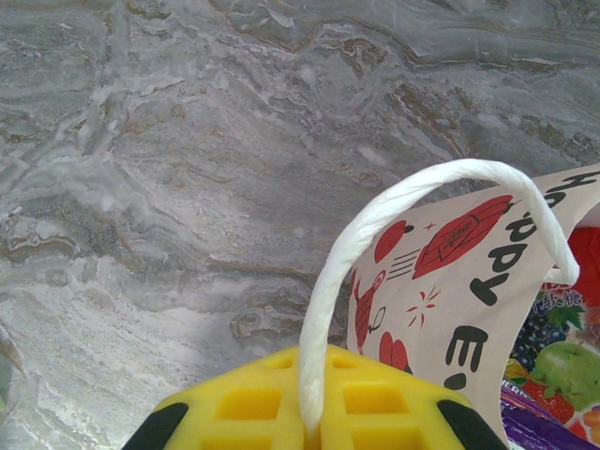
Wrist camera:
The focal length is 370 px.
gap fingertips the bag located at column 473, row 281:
68 mm
